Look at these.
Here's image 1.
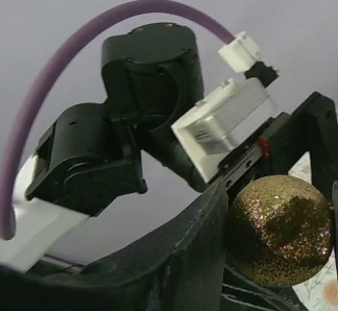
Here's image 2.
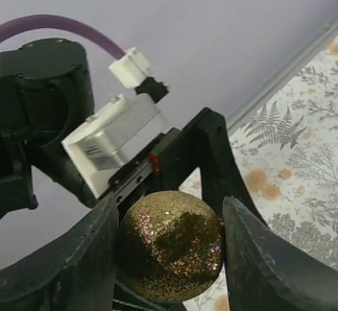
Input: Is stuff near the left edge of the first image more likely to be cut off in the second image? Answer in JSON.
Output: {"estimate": "yes"}
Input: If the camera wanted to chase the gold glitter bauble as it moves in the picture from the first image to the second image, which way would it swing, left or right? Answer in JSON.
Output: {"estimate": "left"}
